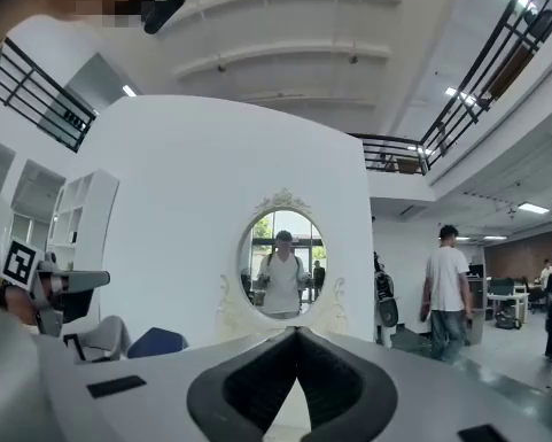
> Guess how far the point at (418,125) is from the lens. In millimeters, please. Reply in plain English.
The point at (418,125) has a depth from the camera of 3493 millimeters.
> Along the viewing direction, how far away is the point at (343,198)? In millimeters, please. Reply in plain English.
From the lens, the point at (343,198) is about 875 millimeters away.
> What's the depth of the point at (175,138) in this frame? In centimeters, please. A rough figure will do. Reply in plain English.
Along the camera's viewing axis, the point at (175,138) is 127 centimeters out.
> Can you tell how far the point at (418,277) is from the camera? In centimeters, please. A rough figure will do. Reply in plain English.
The estimated depth of the point at (418,277) from the camera is 296 centimeters.
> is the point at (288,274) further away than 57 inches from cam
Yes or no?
no
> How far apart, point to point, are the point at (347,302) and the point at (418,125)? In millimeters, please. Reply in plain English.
In the real scene, the point at (347,302) and the point at (418,125) are separated by 5349 millimeters, point to point.
